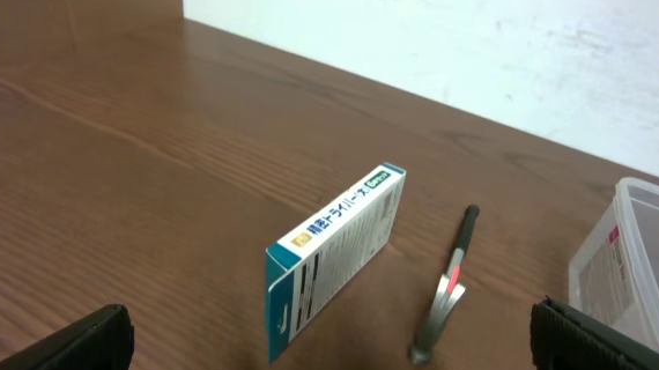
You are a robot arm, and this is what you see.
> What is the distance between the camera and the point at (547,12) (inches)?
Looks like 18.7 inches.
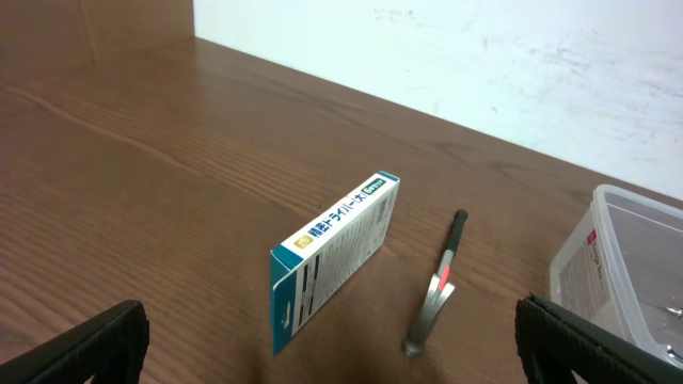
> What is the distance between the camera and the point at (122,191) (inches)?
Looks like 13.0 inches.
